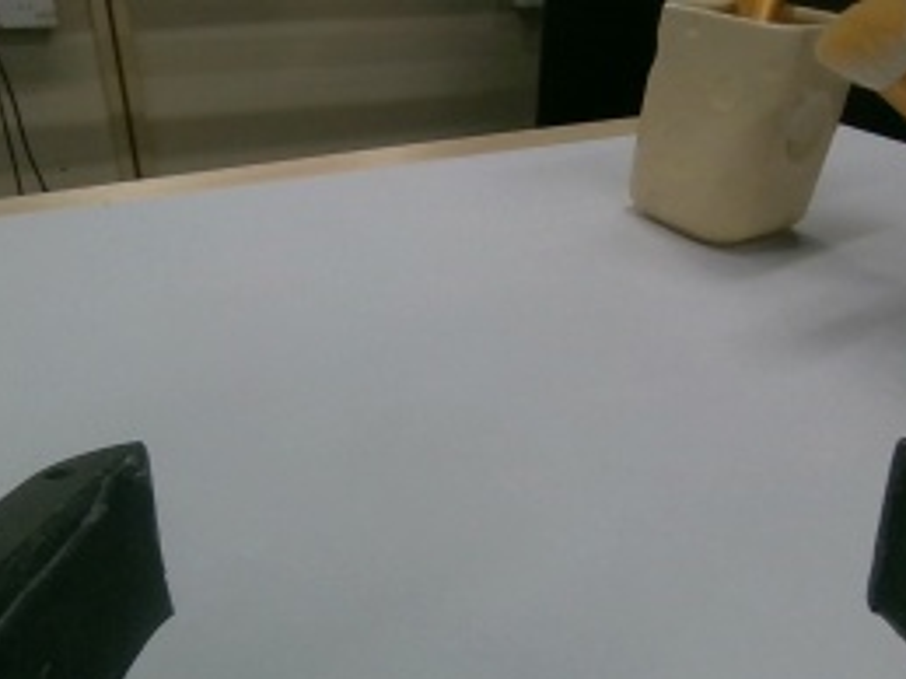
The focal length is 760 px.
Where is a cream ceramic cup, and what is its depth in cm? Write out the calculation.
Location: (743, 106)
Edge pixels: (647, 102), (831, 141)
Size in the image = √((831 - 647)² + (141 - 102)²) = 188 px
Real size ≈ 9.7 cm
Depth = focal length · real size / size in the image = 760 · 9.7 / 188 = 39.2 cm
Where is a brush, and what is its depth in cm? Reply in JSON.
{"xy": [876, 54], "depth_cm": 28.6}
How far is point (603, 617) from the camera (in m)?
0.20
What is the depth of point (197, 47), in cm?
140.4
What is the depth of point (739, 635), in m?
0.20
